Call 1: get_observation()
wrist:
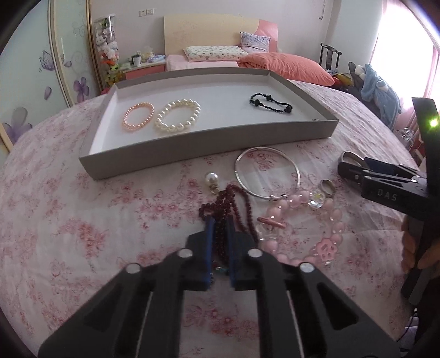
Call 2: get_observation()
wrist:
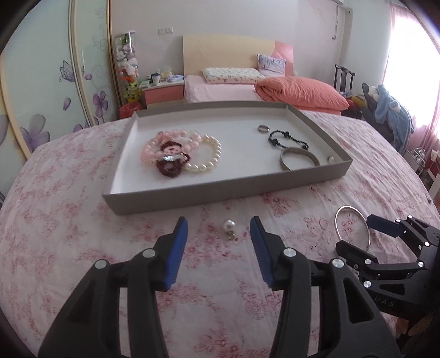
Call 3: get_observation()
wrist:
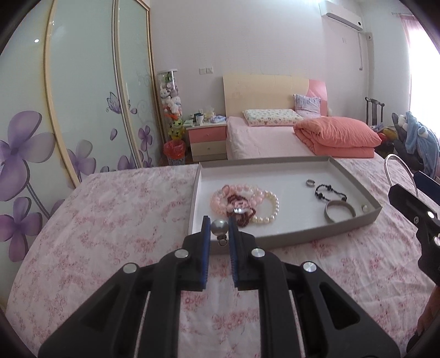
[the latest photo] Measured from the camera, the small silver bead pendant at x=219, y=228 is 4.7 inches away.
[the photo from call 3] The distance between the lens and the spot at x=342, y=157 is 41.5 inches.
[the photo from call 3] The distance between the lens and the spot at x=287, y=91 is 74.7 inches.
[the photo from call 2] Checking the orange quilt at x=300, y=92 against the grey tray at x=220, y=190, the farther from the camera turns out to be the orange quilt.
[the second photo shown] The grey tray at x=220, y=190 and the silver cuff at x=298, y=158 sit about 5.9 inches from each other.
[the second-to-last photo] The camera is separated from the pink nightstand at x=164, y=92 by 63.5 inches.
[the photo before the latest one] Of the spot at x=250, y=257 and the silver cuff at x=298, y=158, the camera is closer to the spot at x=250, y=257.
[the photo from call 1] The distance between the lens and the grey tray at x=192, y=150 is 6.3 inches.
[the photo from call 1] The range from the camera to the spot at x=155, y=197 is 5.6 inches.
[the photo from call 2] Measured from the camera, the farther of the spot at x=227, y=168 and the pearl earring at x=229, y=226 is the spot at x=227, y=168.
